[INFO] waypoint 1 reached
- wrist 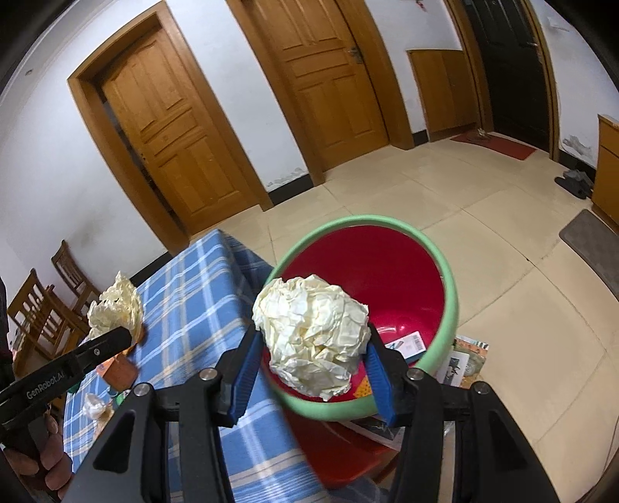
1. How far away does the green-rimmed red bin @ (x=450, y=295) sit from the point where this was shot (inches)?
Maybe 7.4 inches.
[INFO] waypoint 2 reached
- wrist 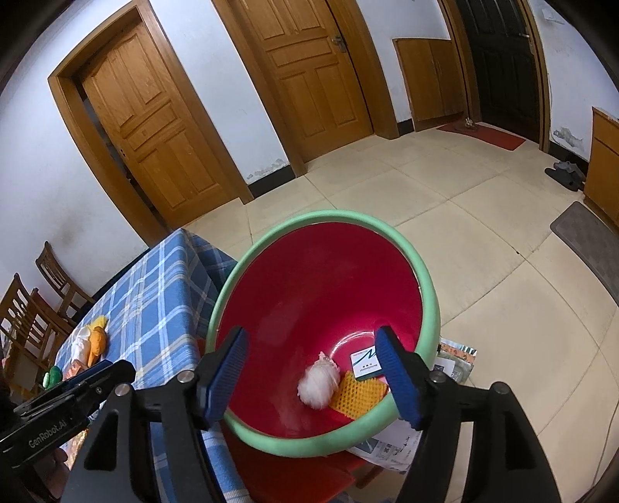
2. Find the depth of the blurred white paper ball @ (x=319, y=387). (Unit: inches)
Roughly 13.2 inches.
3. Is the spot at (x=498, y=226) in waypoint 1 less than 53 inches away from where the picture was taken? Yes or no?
yes
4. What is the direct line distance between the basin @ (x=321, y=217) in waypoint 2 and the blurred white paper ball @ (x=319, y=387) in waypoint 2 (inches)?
It's about 9.9 inches.
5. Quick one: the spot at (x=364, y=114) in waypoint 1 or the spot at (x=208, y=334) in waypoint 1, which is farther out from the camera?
The farther one is the spot at (x=364, y=114) in waypoint 1.
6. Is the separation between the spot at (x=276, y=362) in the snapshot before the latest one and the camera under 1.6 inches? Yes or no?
no
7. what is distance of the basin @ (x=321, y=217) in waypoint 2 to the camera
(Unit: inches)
I'd estimate 10.3 inches.
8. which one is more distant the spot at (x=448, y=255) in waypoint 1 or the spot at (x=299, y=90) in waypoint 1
The spot at (x=299, y=90) in waypoint 1 is further away.
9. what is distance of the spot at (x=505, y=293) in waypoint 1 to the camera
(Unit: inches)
25.1 inches from the camera.
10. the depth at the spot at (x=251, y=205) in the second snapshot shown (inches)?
Around 65.9 inches.
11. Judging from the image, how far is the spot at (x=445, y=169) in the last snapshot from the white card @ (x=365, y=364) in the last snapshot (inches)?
Roughly 53.3 inches.
